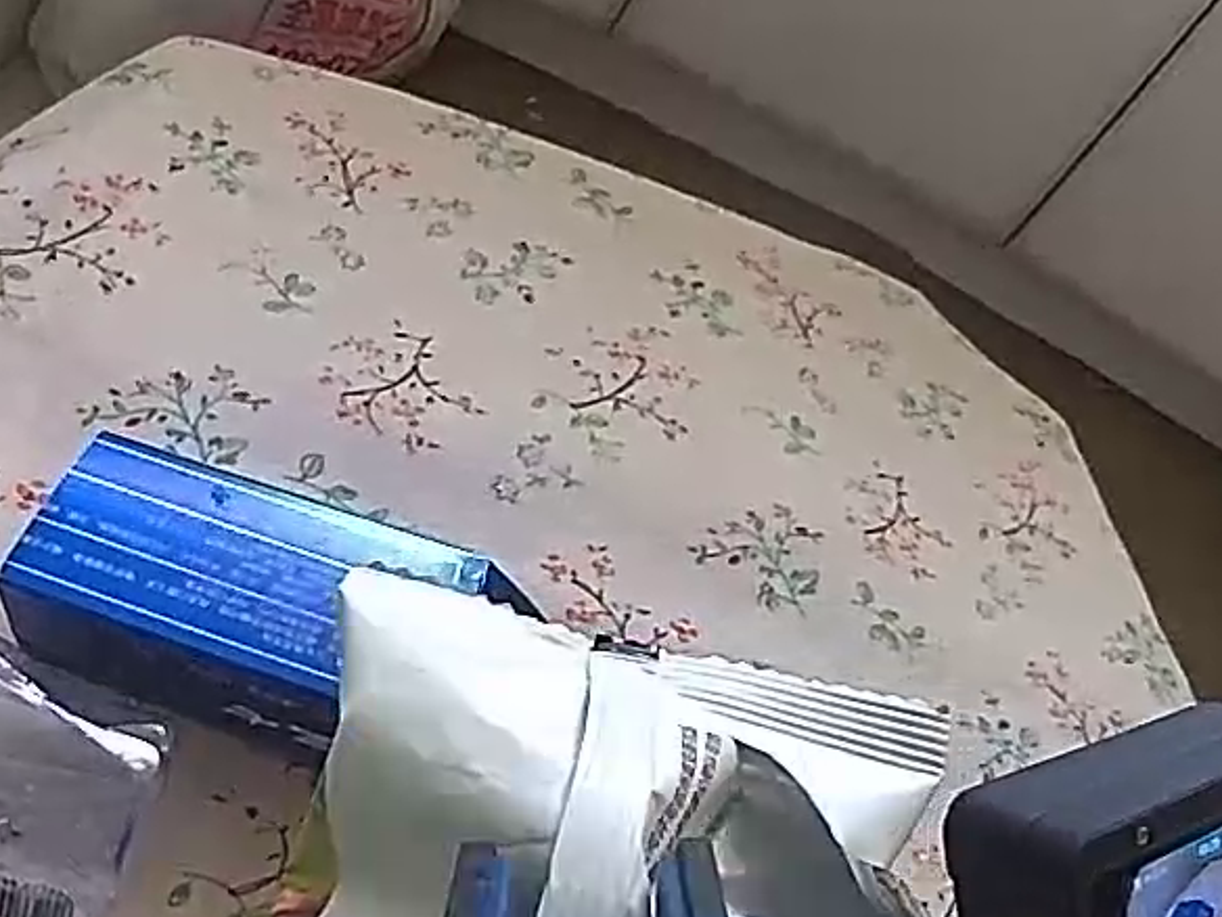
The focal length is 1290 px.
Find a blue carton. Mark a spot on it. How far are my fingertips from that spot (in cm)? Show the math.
Where the fingertips would meet: pixel (583, 908), depth ~ 13.1 cm
Blue carton: pixel (164, 578), depth ~ 29.1 cm
Forward = object depth - fingertip depth = 29.1 - 13.1 = 16.0 cm
Right of the fingertips ~ -9.8 cm
Down from the fingertips ~ -3.3 cm
Distance = sqrt(forward**2 + right**2 + down**2) = sqrt(16.0**2 + (-9.8)**2 + (-3.3)**2) = 19.1 cm
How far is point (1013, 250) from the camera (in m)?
1.120
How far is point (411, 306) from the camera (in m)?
0.448
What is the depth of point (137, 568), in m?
0.290
